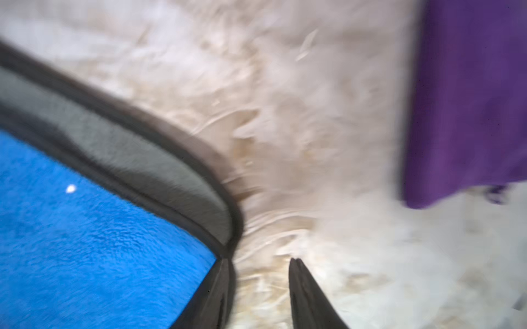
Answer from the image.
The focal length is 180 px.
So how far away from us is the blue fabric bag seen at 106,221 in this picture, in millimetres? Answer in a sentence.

I'd estimate 102 mm.

